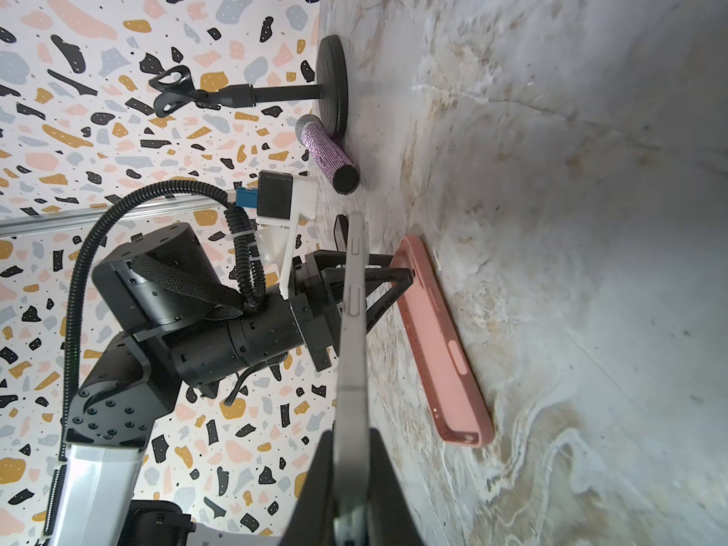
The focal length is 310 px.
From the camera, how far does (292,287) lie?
229mm

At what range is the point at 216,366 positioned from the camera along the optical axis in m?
0.241

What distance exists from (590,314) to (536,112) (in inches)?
3.13

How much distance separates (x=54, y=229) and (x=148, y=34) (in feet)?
2.083

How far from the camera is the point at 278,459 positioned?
0.783 m

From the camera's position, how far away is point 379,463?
7.7 centimetres

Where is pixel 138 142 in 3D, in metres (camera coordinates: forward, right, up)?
(0.626, -0.479, 0.259)

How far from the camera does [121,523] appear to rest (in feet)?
0.903

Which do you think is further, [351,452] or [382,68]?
[382,68]

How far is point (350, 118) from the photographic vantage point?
38.2 cm

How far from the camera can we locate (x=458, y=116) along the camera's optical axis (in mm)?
178

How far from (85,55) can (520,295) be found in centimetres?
66.7

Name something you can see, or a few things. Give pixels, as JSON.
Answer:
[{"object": "phone", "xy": [352, 308]}]

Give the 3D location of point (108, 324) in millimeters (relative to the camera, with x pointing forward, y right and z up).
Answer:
(770, -667, -126)

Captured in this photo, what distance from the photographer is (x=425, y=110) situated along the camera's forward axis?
0.693 ft

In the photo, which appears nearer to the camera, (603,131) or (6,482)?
(603,131)

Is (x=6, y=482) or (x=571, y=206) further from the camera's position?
(x=6, y=482)

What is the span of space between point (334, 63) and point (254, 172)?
21.03 inches
